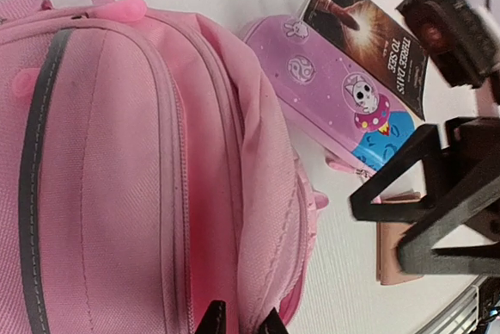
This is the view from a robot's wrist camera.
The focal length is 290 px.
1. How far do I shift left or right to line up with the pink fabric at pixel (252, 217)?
0.002 metres right
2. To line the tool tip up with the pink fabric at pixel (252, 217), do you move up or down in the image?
up
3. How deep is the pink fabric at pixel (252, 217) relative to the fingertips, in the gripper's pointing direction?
0.013 metres
